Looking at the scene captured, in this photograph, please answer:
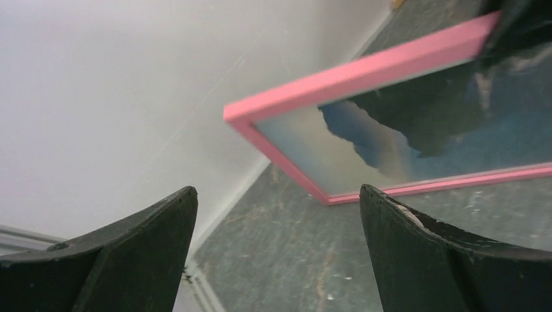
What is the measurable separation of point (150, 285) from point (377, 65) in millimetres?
249

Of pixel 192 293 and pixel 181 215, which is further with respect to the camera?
pixel 192 293

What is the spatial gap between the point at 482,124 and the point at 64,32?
56.7 cm

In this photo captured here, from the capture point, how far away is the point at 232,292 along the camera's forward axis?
602mm

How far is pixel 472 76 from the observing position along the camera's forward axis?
0.262 metres

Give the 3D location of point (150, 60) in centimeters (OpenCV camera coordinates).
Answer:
(-22.3, -16.6, 47.8)

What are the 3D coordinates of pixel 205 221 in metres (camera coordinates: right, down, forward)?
(-0.189, 0.163, 0.709)

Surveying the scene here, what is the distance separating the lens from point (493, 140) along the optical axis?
356mm

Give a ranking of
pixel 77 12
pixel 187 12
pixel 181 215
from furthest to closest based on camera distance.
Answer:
pixel 187 12
pixel 77 12
pixel 181 215

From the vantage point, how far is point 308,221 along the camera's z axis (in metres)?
0.591

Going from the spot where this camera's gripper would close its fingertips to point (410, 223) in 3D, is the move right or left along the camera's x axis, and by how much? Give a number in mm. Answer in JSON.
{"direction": "right", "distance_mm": 45}

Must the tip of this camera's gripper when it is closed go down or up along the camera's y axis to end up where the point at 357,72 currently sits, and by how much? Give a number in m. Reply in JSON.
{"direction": "up", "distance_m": 0.100}

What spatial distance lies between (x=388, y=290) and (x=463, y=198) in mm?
449

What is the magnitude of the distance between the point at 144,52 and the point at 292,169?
0.315 metres

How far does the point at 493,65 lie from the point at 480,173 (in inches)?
10.06

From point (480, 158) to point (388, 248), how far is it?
0.381m

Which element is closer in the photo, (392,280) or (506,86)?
(392,280)

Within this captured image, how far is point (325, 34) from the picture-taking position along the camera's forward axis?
67.9cm

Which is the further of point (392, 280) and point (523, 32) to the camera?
point (523, 32)

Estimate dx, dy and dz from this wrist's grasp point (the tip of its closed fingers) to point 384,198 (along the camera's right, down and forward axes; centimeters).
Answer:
(4.6, -0.1, -3.1)

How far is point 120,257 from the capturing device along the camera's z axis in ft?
0.256

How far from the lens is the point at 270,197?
667mm

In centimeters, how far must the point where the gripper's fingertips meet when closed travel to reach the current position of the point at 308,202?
47.4

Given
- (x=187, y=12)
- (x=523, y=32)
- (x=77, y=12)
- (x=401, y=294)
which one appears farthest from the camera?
(x=187, y=12)

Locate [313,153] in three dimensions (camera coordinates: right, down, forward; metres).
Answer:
(0.048, -0.005, 0.407)

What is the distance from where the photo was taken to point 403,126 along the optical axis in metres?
0.341

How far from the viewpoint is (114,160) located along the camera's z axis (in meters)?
0.514
